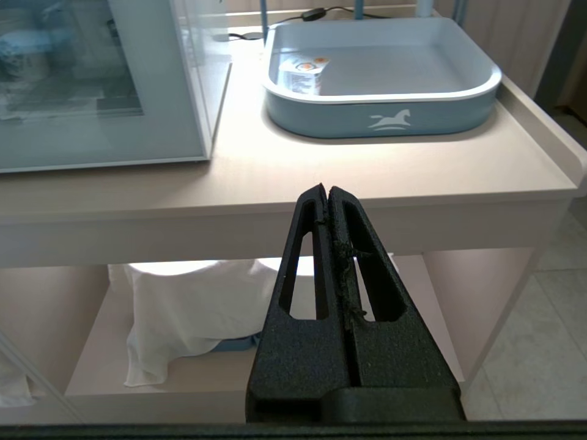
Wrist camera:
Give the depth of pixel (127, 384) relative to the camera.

0.81 metres

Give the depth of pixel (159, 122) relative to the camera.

0.46 metres

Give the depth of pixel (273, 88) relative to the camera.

0.55 metres

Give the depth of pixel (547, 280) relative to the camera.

1.43 metres

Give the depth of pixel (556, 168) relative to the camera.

0.48 metres

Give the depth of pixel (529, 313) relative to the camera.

1.34 metres

